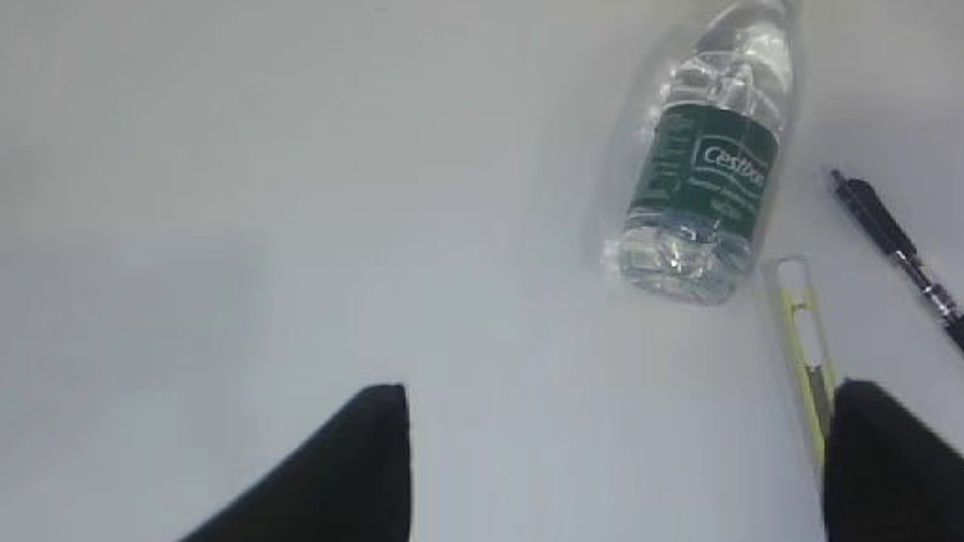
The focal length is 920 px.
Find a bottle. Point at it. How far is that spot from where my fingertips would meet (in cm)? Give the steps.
Where the fingertips would meet: pixel (618, 448), depth ≈ 12.0 cm
Bottle: pixel (698, 208), depth ≈ 42.0 cm
Ahead = object depth - fingertip depth = 42.0 - 12.0 = 30.0 cm
Right of the fingertips ≈ 4.2 cm
Down from the fingertips ≈ -3.0 cm
Distance = sqrt(ahead^2 + right^2 + down^2) = sqrt(30.0^2 + 4.2^2 + (-3.0)^2) = 30.4 cm
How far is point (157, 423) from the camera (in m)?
0.45
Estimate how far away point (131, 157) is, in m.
0.50
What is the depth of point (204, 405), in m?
0.46
